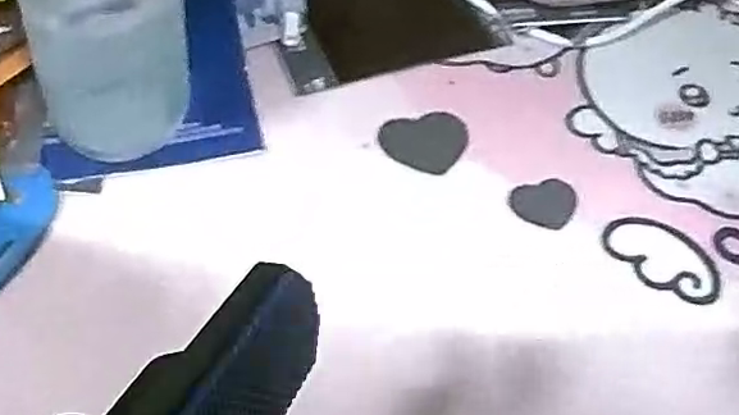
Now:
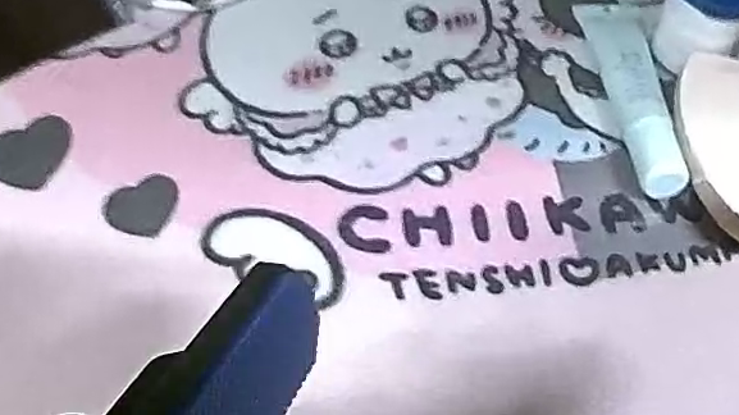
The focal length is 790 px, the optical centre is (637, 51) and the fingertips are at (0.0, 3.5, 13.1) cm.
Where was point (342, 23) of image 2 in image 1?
[695, 79]
